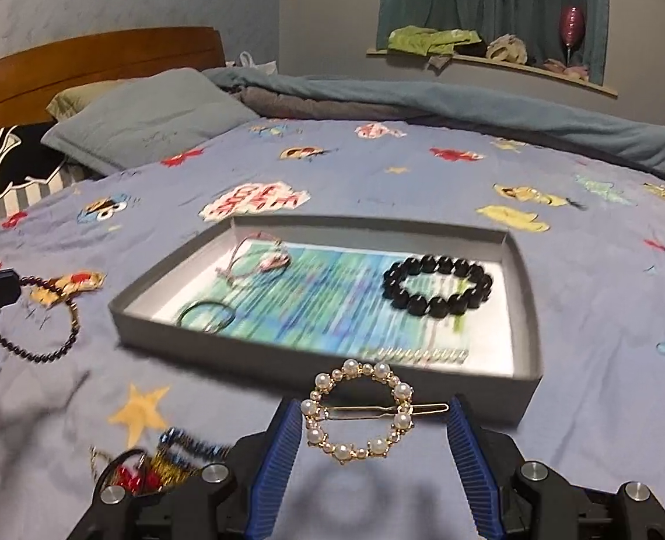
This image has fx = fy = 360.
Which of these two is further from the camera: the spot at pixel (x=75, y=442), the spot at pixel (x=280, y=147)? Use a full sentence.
For the spot at pixel (x=75, y=442) versus the spot at pixel (x=280, y=147), the deeper object is the spot at pixel (x=280, y=147).
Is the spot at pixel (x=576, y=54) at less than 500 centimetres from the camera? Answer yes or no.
Yes
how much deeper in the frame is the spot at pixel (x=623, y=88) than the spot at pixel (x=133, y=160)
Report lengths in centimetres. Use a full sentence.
From the viewpoint, the spot at pixel (x=623, y=88) is farther than the spot at pixel (x=133, y=160) by approximately 70.3 centimetres.
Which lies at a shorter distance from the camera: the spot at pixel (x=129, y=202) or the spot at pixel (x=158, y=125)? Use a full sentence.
Of the two, the spot at pixel (x=129, y=202) and the spot at pixel (x=158, y=125), the one nearest the camera is the spot at pixel (x=129, y=202).
